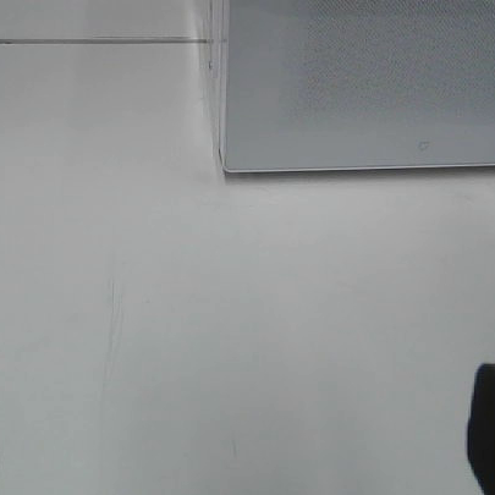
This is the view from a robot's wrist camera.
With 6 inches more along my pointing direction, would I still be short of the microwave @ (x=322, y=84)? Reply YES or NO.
YES
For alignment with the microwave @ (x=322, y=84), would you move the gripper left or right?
right
